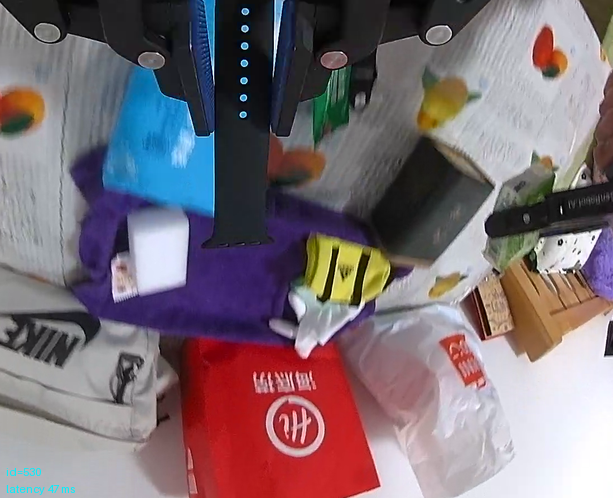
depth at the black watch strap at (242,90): 10.6 centimetres
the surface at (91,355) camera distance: 31.4 centimetres
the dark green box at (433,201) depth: 29.9 centimetres
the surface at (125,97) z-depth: 16.3 centimetres
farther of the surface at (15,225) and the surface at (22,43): the surface at (15,225)
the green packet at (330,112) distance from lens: 24.5 centimetres
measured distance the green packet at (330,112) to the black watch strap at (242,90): 15.2 centimetres
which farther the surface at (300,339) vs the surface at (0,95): the surface at (300,339)
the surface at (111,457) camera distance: 37.0 centimetres
